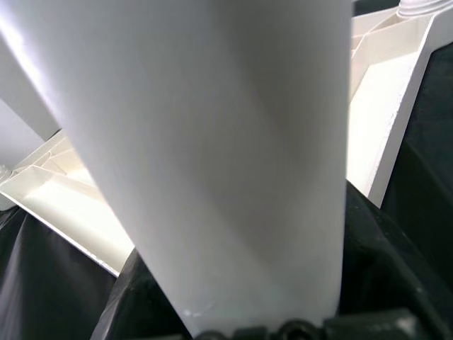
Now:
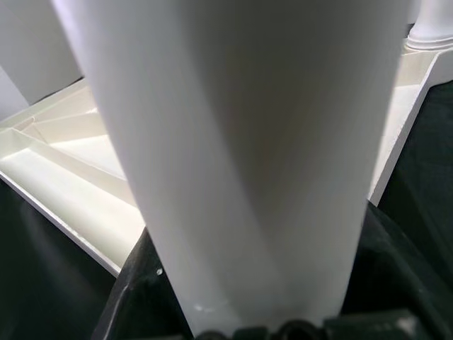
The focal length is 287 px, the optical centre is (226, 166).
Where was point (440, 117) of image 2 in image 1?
[437, 76]
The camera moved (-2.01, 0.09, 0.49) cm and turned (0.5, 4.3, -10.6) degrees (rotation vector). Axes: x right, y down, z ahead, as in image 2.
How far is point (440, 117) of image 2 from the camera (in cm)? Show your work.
In image 1: (437, 76)
Lens distortion: small
Without the rotation = (437, 76) rotated by (-0.5, -4.3, 10.6) degrees = (417, 120)
Parallax in x = 417 - 440 = -23 px
Pixels from centre = 417 - 226 = 191 px
Depth = (focal length · move right - pixels from centre · move ahead) / parallax = (287 · (-2.01) - 191 · 0.49) / (-23) = (-576.87 - 93.59) / (-23) = -670.46 / (-23) = 29.2 cm
